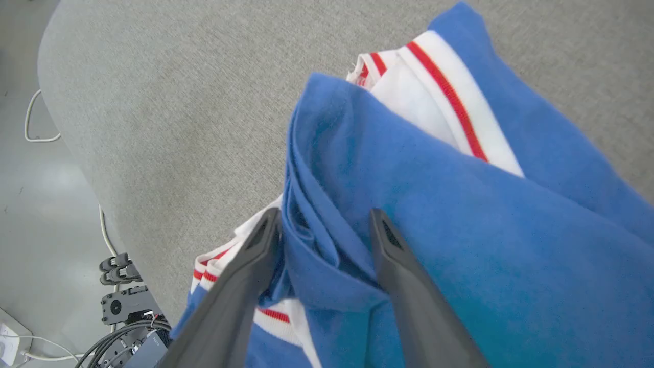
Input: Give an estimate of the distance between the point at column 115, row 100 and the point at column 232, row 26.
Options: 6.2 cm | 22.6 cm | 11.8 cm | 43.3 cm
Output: 11.8 cm
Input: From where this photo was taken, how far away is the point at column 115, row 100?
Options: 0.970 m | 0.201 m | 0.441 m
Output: 0.201 m
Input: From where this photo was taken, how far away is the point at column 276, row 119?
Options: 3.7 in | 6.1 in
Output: 6.1 in
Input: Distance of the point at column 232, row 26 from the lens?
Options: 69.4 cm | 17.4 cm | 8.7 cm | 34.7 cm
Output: 17.4 cm
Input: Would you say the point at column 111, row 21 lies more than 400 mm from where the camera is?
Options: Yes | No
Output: No
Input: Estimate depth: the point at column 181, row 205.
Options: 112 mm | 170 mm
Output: 170 mm
